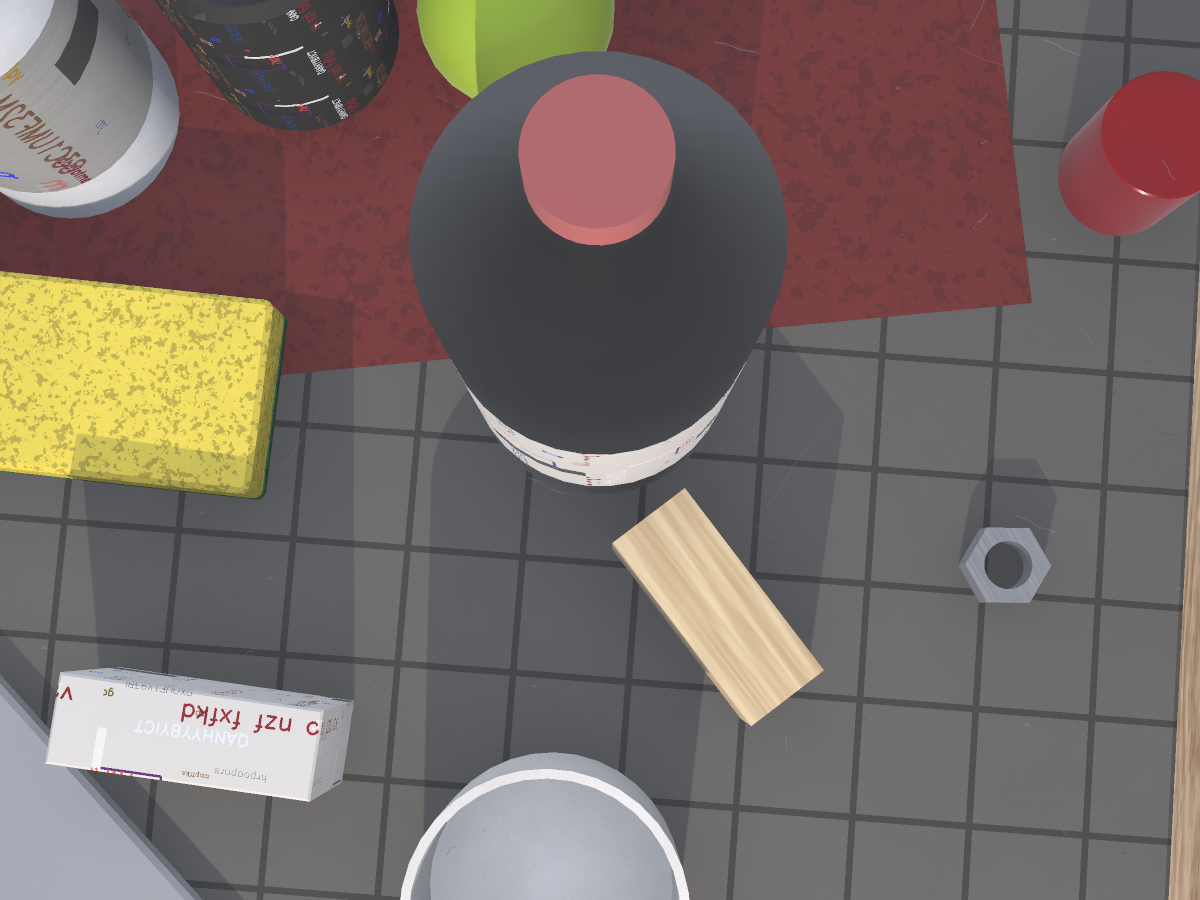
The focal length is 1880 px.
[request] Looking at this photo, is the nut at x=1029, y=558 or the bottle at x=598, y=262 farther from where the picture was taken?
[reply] the nut
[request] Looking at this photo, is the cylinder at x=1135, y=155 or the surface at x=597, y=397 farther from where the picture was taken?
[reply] the cylinder at x=1135, y=155
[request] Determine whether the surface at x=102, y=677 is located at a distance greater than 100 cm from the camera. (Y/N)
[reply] N
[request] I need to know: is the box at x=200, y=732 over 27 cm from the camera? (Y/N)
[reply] Y
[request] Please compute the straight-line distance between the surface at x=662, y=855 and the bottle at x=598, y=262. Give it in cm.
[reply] approximately 32.0 cm
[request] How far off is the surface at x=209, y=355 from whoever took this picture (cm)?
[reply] approximately 63.6 cm
